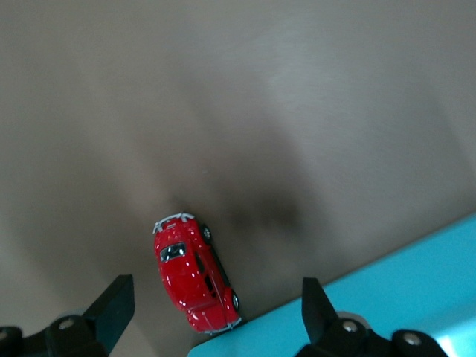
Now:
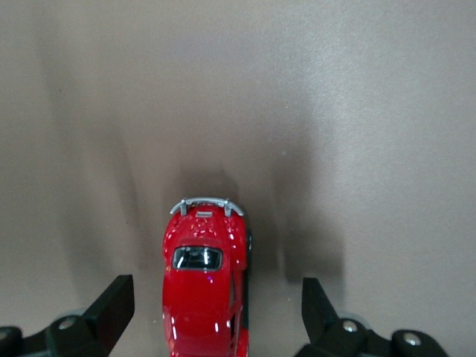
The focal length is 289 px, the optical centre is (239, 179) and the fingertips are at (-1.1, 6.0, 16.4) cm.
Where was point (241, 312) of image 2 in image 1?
[213, 272]
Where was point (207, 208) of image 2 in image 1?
[172, 222]
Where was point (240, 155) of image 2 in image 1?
[180, 183]
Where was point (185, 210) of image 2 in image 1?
[160, 228]
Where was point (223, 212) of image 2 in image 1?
[181, 220]
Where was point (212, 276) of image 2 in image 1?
[185, 259]
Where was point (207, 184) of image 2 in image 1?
[169, 207]
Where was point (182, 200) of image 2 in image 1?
[157, 222]
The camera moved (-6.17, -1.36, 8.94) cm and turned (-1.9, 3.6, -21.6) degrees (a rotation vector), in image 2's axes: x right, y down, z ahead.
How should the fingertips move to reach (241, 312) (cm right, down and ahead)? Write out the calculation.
Match in image 1: (213, 272)
Lens distortion: small
Corrected for the turn = (213, 272) rotated by (1.9, -3.6, 21.6) degrees = (164, 243)
Disparity in x = 164 − 241 = -77 px
Pixels from centre = 164 − 239 = -75 px
Depth = (focal length × move right − pixels from centre × move ahead) ÷ disparity = (289 × (-6.17) − (-75) × 8.94) ÷ (-77) = (-1783.13 − (-670.5)) ÷ (-77) = -1112.63 ÷ (-77) = 14.4 cm
Right of the camera = (x − centre x) × depth ÷ focal length = (241 − 239) × 14.4 ÷ 289 = 0.1 cm
Down from the camera = (y − centre y) × depth ÷ focal length = (312 − 179) × 14.4 ÷ 289 = 6.6 cm
From the fingertips = (right, down, depth) − fingertips = (0.1, 6.6, 14.4) − (-1.1, 6.0, 16.4) = (1.2, 0.6, -2.0) cm
Would closing now pinch that exact spot? yes
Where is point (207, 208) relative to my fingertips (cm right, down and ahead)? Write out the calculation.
Match in image 1: (172, 222)
Lens distortion: small
Corrected for the turn = (172, 222) rotated by (1.9, -3.6, 21.6) degrees = (144, 182)
Disparity in x = 144 − 207 = -63 px
Pixels from centre = 144 − 239 = -95 px
Depth = (focal length × move right − pixels from centre × move ahead) ÷ disparity = (289 × (-6.17) − (-95) × 8.94) ÷ (-63) = (-1783.13 − (-849.3)) ÷ (-63) = -933.83 ÷ (-63) = 14.8 cm
Right of the camera = (x − centre x) × depth ÷ focal length = (207 − 239) × 14.8 ÷ 289 = -1.6 cm
Down from the camera = (y − centre y) × depth ÷ focal length = (208 − 179) × 14.8 ÷ 289 = 1.5 cm
From the fingertips = (right, down, depth) − fingertips = (-1.6, 1.5, 14.8) − (-1.1, 6.0, 16.4) = (-0.5, -4.5, -1.6) cm
Would closing now pinch that exact spot? no
